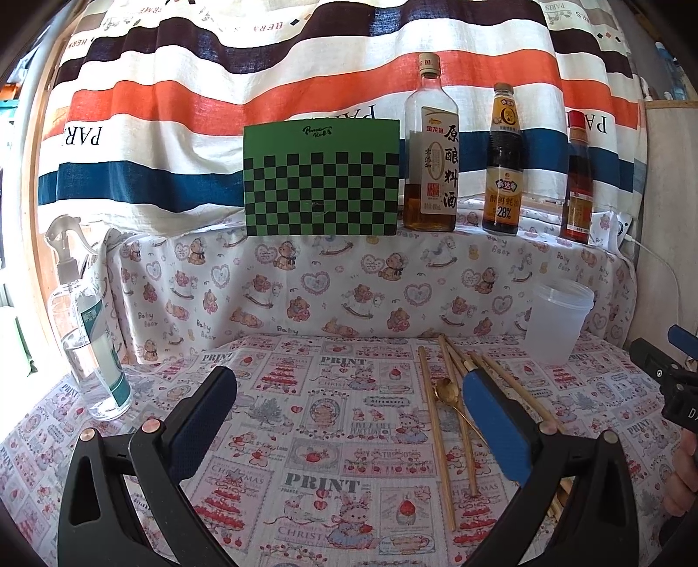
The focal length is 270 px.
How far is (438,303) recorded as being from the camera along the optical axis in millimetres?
344

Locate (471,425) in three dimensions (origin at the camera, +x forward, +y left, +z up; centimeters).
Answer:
(20.3, -11.3, -12.3)

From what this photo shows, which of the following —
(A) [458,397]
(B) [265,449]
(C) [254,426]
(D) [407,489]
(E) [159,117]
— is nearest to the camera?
(D) [407,489]

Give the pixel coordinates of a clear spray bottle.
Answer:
[85, 332]

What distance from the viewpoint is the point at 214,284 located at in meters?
0.338

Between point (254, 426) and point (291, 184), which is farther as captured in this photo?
point (291, 184)

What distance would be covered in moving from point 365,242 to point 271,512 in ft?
0.948

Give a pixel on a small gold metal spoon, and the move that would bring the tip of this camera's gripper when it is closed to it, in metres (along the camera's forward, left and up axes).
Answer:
(449, 393), offset (0.103, -0.100, -0.064)

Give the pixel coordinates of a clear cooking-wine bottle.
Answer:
[431, 153]

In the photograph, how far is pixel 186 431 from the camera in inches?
2.42

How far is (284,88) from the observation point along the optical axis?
0.283 m

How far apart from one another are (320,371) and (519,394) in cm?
22.8

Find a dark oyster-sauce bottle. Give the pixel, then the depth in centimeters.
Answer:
(504, 166), 30.9 centimeters

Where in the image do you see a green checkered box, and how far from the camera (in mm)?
(321, 179), 270 mm

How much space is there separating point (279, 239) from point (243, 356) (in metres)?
0.153

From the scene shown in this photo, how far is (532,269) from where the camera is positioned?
0.325 m

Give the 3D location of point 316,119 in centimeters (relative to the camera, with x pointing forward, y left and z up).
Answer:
(24.2, 3.3, 18.3)

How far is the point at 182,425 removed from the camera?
0.203 feet

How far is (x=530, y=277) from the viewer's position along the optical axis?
327mm

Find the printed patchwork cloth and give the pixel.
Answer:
[314,436]

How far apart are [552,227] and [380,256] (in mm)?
378

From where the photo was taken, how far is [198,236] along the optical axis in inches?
12.64

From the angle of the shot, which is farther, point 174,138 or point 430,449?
point 174,138
